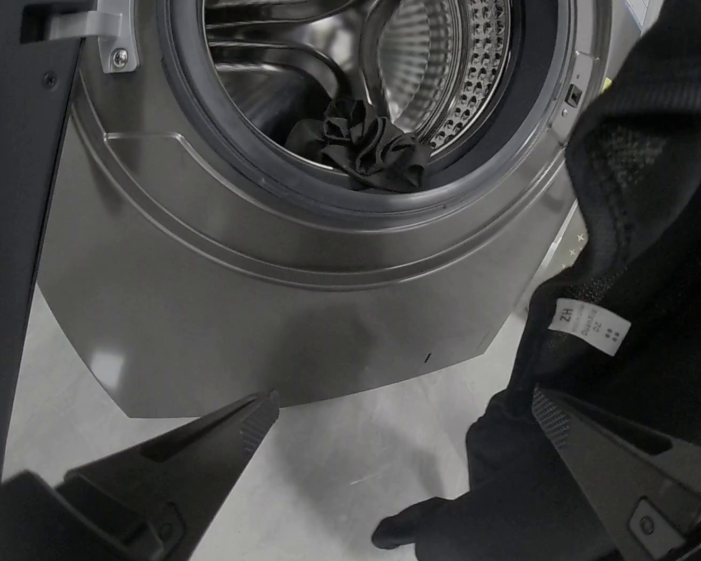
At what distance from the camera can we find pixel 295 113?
15.70 inches

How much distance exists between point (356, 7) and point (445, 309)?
1.540ft

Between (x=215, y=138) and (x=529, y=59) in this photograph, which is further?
(x=529, y=59)

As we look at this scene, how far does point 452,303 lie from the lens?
332mm

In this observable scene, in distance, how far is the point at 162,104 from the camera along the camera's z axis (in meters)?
0.132

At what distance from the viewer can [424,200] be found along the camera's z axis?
228mm

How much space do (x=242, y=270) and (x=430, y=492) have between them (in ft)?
1.205

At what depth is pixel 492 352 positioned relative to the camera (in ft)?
1.745

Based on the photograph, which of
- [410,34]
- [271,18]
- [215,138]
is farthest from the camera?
[410,34]

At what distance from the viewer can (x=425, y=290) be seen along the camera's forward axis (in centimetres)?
29.8

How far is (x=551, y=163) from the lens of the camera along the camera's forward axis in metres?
0.236

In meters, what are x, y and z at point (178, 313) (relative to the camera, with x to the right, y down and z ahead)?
(-0.149, 0.030, 0.222)

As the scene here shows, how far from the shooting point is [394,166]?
0.256 m

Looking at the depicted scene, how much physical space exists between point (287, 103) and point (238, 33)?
0.135 m

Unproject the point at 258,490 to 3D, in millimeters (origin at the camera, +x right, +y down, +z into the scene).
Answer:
(-125, 264, 299)

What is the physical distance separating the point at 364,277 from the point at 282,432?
0.887ft

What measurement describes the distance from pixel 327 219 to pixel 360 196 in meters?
0.032

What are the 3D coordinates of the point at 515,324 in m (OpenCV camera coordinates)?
(0.412, 0.120, 0.610)

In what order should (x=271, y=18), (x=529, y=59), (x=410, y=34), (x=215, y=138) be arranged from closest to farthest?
(x=215, y=138)
(x=529, y=59)
(x=271, y=18)
(x=410, y=34)

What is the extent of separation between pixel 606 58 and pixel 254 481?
2.158ft

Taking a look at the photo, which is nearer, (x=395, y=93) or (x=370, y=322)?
(x=370, y=322)

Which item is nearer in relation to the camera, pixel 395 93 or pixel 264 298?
pixel 264 298

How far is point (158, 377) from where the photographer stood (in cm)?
26.4
